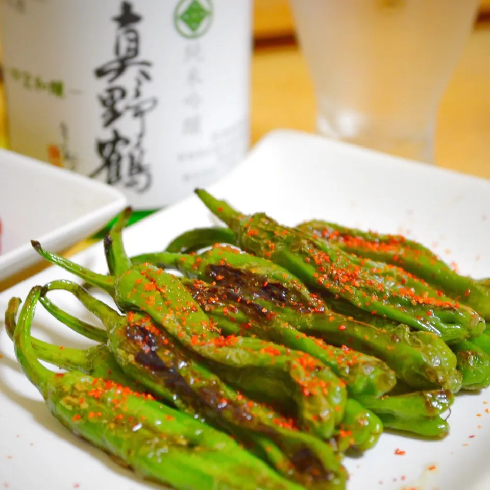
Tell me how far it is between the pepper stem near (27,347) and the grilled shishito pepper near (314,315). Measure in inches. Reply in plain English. Roughly 3 inches.
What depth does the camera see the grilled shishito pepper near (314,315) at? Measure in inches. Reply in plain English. Depth: 11 inches.
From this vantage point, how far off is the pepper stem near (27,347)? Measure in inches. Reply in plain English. Depth: 10 inches.
